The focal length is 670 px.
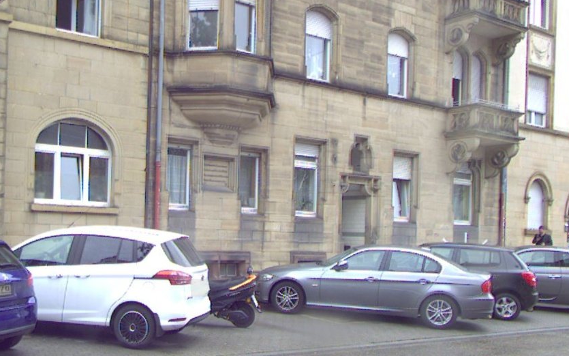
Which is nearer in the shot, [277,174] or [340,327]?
[340,327]

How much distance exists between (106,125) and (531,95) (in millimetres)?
18841

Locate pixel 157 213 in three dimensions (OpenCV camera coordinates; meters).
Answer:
(-3.07, 0.80, 16.03)

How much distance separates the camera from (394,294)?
13111 mm

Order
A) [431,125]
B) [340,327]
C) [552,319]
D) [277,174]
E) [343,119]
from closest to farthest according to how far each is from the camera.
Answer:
[340,327] → [552,319] → [277,174] → [343,119] → [431,125]

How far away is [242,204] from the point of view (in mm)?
18331

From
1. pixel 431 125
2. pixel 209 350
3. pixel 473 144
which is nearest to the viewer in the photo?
pixel 209 350

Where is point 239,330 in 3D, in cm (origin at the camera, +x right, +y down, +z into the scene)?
(-70, 229, 1047)

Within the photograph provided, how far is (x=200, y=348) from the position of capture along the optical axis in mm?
8796

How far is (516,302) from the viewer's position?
15.6 metres

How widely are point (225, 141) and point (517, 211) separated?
45.9ft

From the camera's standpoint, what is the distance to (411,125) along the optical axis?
2294 cm

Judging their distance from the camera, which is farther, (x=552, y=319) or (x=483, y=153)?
(x=483, y=153)

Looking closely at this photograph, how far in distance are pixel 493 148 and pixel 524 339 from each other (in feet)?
49.8

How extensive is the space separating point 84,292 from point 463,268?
7374 millimetres

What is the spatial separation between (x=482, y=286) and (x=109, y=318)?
722 cm

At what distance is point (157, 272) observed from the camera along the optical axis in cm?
875

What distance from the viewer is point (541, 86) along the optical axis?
28945mm

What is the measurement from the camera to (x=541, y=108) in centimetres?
2888

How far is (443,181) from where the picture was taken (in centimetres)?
2399

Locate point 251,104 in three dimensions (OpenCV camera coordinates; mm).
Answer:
(-869, -1756, 17193)

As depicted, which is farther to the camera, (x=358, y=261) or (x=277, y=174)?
(x=277, y=174)

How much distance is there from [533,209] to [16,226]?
21.1 metres
